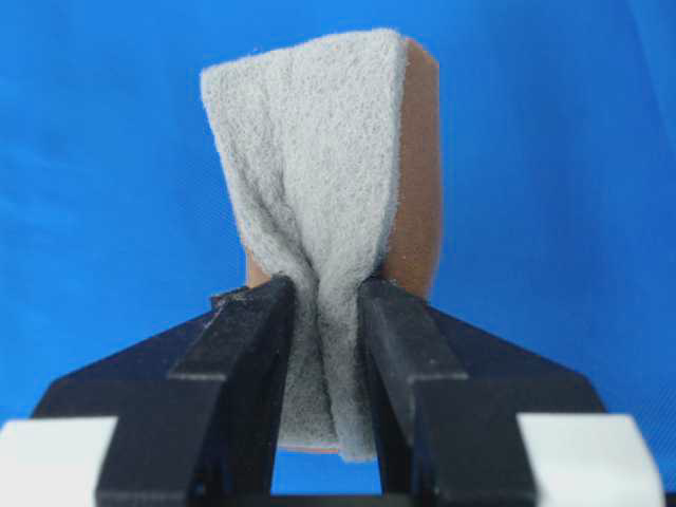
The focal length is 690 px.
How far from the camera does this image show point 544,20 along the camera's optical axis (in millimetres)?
296

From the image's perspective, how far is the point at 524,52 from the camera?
0.292 m

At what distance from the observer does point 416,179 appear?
16.0 cm

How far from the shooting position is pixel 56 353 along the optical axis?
0.256 metres

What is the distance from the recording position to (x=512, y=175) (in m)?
0.275

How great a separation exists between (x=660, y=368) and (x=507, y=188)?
0.088 m

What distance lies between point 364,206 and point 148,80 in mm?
173

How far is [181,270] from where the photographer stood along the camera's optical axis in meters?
0.265

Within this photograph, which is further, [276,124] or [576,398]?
[276,124]

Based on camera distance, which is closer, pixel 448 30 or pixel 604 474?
pixel 604 474

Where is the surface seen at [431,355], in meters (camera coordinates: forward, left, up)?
(0.091, -0.013, -0.012)

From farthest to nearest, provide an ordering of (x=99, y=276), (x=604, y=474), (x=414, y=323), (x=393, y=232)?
(x=99, y=276) → (x=393, y=232) → (x=414, y=323) → (x=604, y=474)

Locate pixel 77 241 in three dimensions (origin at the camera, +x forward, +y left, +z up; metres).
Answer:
(0.270, 0.101, 0.009)

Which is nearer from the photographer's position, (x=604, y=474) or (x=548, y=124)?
(x=604, y=474)

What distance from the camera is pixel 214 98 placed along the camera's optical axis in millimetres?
164

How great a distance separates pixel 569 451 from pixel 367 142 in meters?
0.098

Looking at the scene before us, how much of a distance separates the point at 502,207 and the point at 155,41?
16.4 centimetres

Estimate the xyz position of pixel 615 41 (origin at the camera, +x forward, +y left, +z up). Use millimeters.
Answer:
(292, -120, 94)

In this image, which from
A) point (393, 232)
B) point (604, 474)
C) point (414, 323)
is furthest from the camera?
point (393, 232)

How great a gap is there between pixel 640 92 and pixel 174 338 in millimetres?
251

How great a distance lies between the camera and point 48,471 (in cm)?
6.7

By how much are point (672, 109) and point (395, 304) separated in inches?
8.66

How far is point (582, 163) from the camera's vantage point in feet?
0.905
